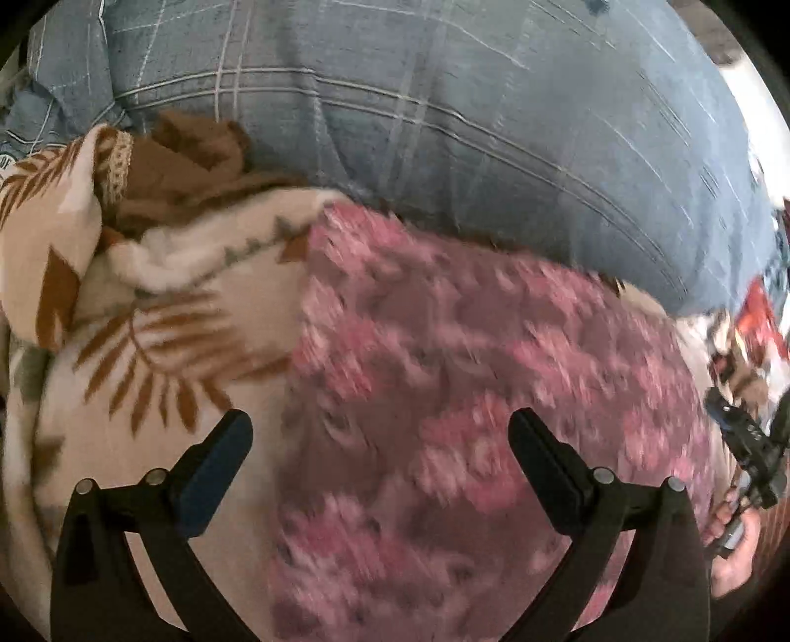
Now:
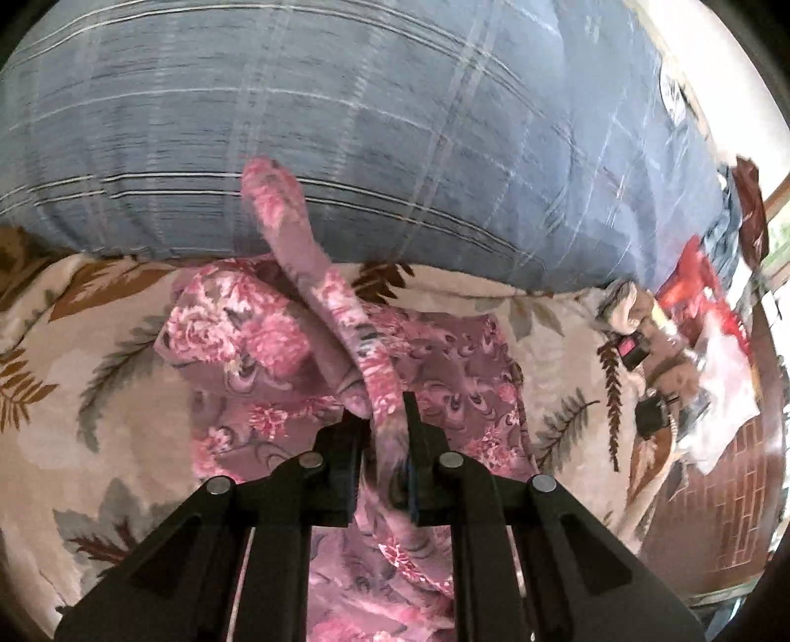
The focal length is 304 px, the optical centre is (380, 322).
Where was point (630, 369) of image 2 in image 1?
[723, 383]
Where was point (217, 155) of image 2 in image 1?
[555, 149]
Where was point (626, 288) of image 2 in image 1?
[724, 315]
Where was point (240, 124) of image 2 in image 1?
[578, 133]
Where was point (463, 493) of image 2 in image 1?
on the gripper
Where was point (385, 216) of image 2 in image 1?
[628, 238]
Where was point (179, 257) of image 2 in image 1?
[465, 232]
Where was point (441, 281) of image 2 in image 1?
[637, 297]
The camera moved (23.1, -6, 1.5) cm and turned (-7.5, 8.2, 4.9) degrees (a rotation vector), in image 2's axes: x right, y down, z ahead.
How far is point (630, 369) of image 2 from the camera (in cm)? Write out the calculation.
Match in image 1: (723, 383)
Lens distortion: too large to triangulate
Depth ≈ 38.5 cm
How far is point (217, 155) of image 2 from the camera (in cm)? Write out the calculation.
Match in image 1: (555, 149)
Lens distortion: too large to triangulate
Depth ≈ 17.9 cm
